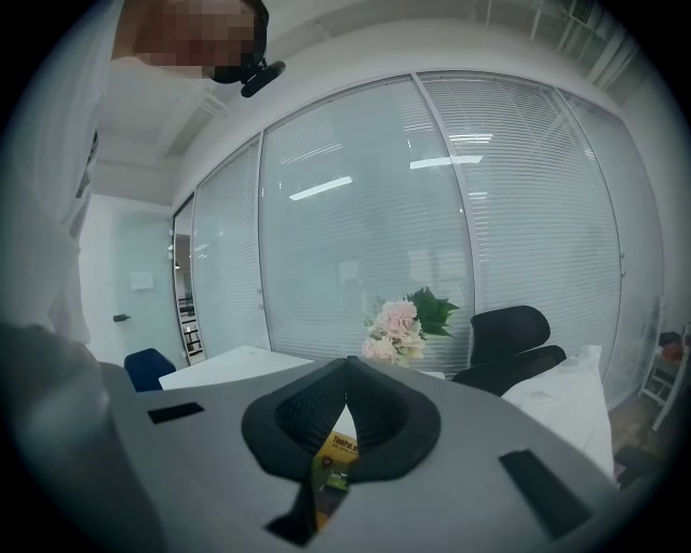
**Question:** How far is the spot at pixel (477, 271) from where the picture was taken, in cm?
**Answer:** ~52.7 cm

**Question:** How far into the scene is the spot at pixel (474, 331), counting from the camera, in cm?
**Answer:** ~44.3 cm

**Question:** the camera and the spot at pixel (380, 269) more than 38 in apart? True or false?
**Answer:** false

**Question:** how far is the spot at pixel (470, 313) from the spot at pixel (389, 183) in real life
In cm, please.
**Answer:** ~63.2 cm

